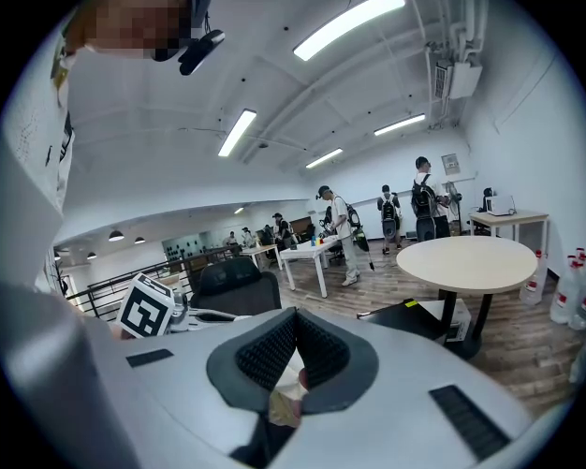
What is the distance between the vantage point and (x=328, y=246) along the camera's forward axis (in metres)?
2.368

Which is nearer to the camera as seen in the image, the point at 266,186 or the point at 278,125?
the point at 278,125

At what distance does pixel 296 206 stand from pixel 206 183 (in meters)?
4.408

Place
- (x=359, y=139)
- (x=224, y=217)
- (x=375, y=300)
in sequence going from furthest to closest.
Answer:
1. (x=224, y=217)
2. (x=359, y=139)
3. (x=375, y=300)

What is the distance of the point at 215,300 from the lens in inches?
30.73

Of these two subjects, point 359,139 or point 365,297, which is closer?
point 365,297

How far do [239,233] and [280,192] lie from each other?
2.613 metres

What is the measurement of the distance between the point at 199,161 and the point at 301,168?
417.6 cm

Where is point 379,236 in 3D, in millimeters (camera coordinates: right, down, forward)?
(3395, 67, 4962)

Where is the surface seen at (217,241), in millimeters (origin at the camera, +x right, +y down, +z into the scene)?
(-3377, 288, 5827)

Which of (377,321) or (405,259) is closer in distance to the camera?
(377,321)

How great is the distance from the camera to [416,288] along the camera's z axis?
1.658 metres

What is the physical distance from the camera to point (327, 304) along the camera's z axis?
2.038m

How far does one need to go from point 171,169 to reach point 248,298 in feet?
13.513

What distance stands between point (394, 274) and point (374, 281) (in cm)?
44.7

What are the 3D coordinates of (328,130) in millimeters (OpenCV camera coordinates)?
(1065, -3185, 3642)

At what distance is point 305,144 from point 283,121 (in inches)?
56.51

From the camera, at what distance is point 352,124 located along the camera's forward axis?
10.937 ft

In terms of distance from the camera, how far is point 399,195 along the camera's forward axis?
13.731 feet

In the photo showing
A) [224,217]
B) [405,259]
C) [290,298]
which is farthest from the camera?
[224,217]

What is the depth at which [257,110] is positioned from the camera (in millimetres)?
2587

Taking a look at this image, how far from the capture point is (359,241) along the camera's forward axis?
236.4 cm

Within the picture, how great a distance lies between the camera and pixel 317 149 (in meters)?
4.574
